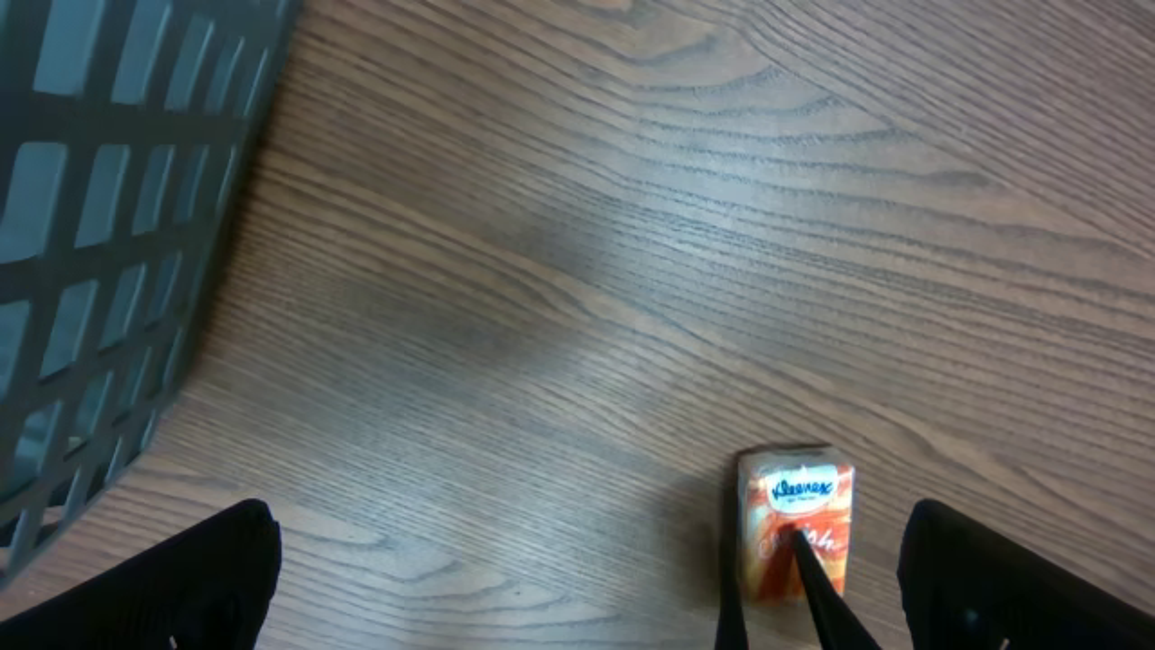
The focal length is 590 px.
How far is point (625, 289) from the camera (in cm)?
27.6
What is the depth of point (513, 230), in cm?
26.6
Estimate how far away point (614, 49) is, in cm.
25.0
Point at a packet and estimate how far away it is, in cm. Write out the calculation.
Pixel: (796, 481)
Endpoints: (740, 525), (849, 525)
Size in the image = 849 − 740 = 109 px
True size ≈ 5.4 cm
Depth = focal length × true size ÷ size in the image = 590 × 5.4 ÷ 109 = 29.2 cm
